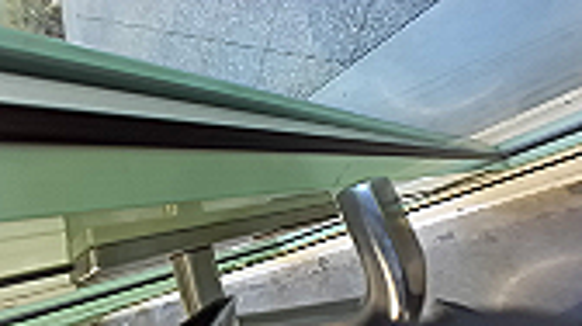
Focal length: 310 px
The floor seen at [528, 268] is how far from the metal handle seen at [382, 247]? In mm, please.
1036 mm.

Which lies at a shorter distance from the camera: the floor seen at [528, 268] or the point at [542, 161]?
The point at [542, 161].

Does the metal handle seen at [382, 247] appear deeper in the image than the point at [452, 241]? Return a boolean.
False

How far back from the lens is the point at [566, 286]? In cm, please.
85.2 cm.

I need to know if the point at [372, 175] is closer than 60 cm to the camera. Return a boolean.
True

